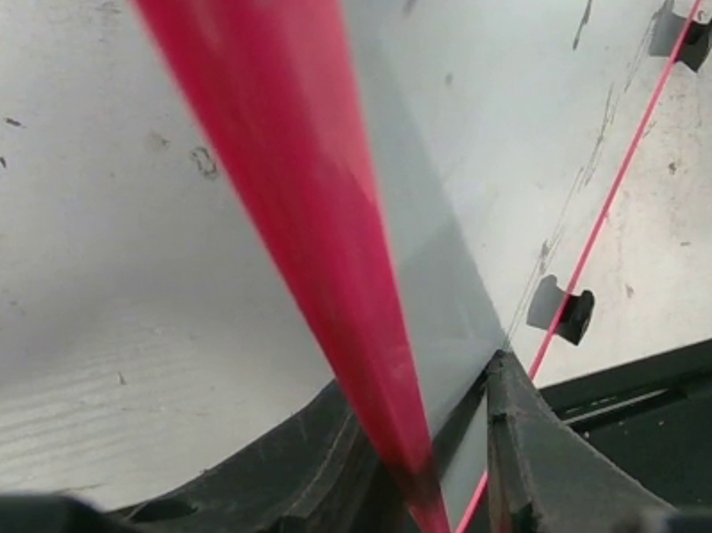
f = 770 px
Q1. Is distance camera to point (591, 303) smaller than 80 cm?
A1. yes

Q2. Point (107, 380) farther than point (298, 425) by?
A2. 15.0 cm

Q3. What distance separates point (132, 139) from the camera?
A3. 25.1 cm

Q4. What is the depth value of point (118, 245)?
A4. 25.2 cm

